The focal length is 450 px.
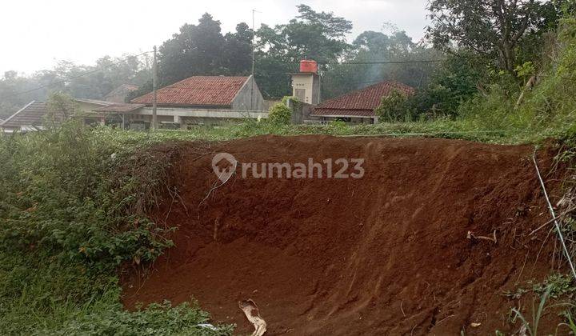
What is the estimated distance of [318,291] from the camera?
4398 mm

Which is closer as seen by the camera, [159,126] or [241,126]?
[241,126]

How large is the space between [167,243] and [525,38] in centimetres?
897

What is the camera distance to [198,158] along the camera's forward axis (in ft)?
19.8

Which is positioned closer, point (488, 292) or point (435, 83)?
point (488, 292)

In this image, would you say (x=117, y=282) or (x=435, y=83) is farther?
(x=435, y=83)

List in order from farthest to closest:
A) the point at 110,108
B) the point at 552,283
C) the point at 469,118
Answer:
1. the point at 110,108
2. the point at 469,118
3. the point at 552,283

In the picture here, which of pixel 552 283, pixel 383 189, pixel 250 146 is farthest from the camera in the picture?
pixel 250 146

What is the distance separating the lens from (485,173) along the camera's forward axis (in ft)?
15.0

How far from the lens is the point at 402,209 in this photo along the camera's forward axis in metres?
4.71

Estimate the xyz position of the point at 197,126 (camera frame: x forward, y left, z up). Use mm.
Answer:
(9461, 1917, 887)

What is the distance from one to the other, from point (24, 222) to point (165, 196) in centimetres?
164

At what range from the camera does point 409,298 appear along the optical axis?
3.87 meters

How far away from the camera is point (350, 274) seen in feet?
14.5

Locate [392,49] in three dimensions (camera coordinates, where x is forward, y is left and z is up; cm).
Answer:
(3538, -824, 938)

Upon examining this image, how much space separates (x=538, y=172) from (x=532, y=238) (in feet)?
2.36

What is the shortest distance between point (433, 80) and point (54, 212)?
14.4 meters

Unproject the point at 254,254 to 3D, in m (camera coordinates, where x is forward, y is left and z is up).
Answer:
(5.00, 0.37, -0.97)

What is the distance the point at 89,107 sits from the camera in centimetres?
2205

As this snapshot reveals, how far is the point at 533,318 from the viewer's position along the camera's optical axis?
10.5 feet

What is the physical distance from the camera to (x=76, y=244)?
16.4 feet

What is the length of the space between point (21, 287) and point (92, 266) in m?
0.79

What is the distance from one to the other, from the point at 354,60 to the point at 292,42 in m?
6.82
